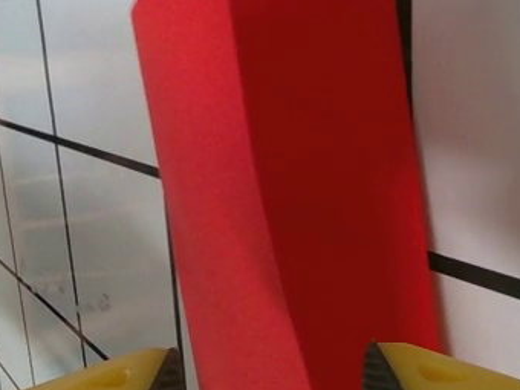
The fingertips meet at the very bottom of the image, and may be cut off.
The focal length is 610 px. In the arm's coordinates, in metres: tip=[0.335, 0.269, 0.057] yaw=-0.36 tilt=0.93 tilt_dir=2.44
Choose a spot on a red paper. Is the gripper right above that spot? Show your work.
Red paper: pixel (276, 84)
Where the gripper would land: (449, 295)
Error right in the image ≈ -0.046 m
Error up in the image ≈ 0.040 m
Image right, in the arm's axes = (cos(yaw), sin(yaw)) = (cos(-0.36), sin(-0.36)) = (0.936, -0.352)
Image up, in the arm's axes = (-sin(yaw), cos(yaw)) = (0.352, 0.936)
Move = error right × image right + error up × image up = -0.046 × (0.936, -0.352) + 0.040 × (0.352, 0.936) = (-0.029, 0.054) m
New position = tip + move = (0.335, 0.269) + (-0.029, 0.054) = (0.306, 0.323) m
Length of the move = √((-0.029)² + 0.054²) = 0.061 m
Lined up (within 0.02 m)? 0.061 ≥ 0.02, so no
